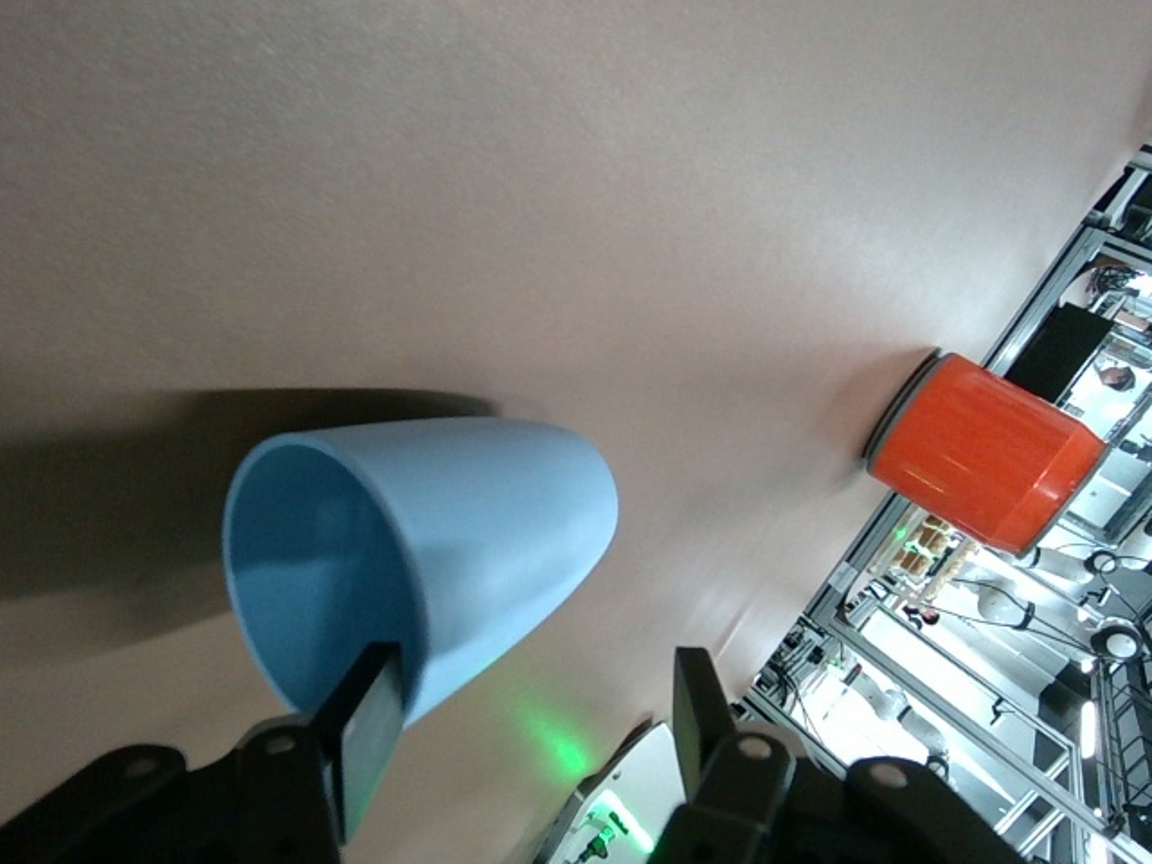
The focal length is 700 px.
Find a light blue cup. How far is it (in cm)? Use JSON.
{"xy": [425, 535], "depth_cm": 14.8}
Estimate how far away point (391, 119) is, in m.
0.158
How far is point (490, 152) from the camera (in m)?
0.184
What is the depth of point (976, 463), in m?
0.784
